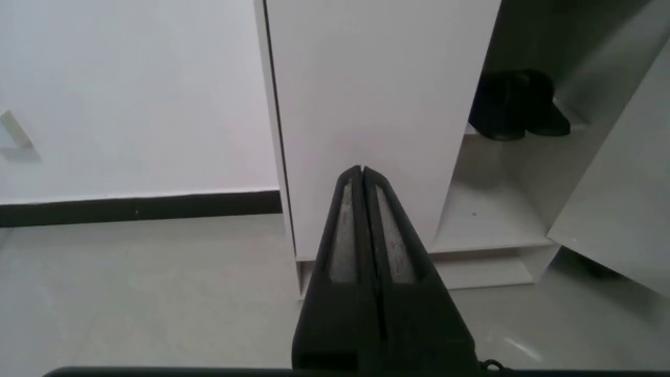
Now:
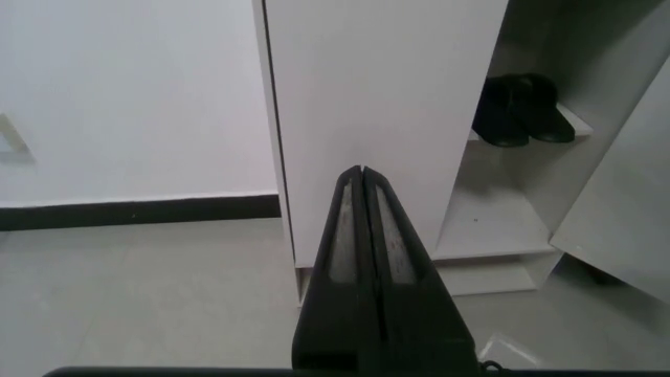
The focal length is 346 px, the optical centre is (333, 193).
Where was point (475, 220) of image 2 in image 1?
[473, 214]
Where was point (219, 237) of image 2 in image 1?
[220, 232]
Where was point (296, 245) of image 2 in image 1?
[297, 240]
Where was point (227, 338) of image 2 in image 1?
[229, 332]
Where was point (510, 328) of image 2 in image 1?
[508, 321]
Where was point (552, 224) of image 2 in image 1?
[548, 217]
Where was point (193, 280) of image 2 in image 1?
[195, 275]
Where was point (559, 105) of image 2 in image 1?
[555, 99]
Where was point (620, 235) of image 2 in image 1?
[615, 227]
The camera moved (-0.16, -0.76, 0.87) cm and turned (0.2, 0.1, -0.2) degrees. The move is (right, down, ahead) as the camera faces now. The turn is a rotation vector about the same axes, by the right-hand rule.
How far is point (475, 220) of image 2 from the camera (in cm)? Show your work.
In image 1: (473, 214)
Lens distortion: small
Corrected for the turn = (473, 214) rotated by (-0.2, -0.1, 0.2) degrees = (472, 216)
Shift in y = 216 − 220 = -4 px, too small to triangulate
Estimated depth ≈ 67.5 cm
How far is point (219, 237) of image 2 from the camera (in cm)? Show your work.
In image 1: (220, 232)
Lens distortion: small
Corrected for the turn = (220, 232) rotated by (-0.2, -0.1, 0.2) degrees = (219, 233)
Shift in y = 233 − 237 = -4 px, too small to triangulate
Estimated depth ≈ 80.3 cm
